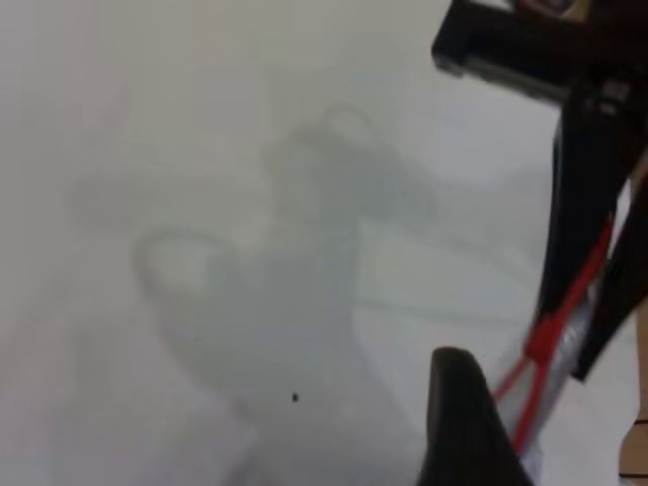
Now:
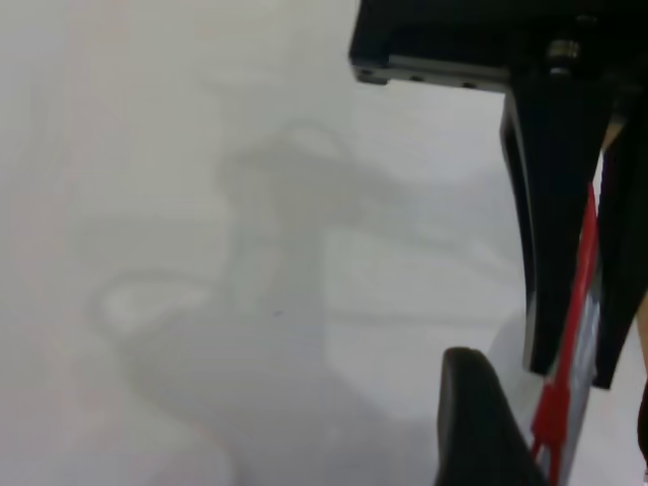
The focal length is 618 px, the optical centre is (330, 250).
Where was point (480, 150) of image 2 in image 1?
[517, 126]
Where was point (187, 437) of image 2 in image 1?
[219, 319]
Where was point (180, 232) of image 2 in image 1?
[233, 143]
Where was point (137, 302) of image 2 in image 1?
[188, 195]
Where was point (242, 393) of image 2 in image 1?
[272, 293]
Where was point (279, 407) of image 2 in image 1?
[303, 312]
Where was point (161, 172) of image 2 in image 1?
[222, 87]
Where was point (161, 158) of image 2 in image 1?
[223, 74]
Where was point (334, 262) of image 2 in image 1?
[368, 199]
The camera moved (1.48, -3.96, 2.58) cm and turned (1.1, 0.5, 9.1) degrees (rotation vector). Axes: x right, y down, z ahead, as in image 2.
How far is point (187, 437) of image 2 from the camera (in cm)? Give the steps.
In image 1: (219, 319)
Lens distortion: small
Corrected for the turn = (219, 319) rotated by (-1.1, -0.5, -9.1) degrees = (226, 348)
Disparity in y = 348 - 437 = -89 px
Pixels from centre = 348 - 250 = 98 px
Depth = (focal length * move down - pixels from centre * move ahead) / disparity = (618 * (-3.96) - 98 * 2.58) / (-89) = (-2447.28 - 252.84) / (-89) = -2700.12 / (-89) = 30.3 cm
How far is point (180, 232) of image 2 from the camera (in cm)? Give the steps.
In image 1: (233, 143)
Lens distortion: small
Corrected for the turn = (233, 143) rotated by (-1.1, -0.5, -9.1) degrees = (213, 172)
Disparity in y = 172 - 232 = -60 px
Pixels from centre = 172 - 250 = -78 px
Depth = (focal length * move down - pixels from centre * move ahead) / disparity = (618 * (-3.96) - (-78) * 2.58) / (-60) = (-2447.28 - (-201.24)) / (-60) = -2246.04 / (-60) = 37.4 cm
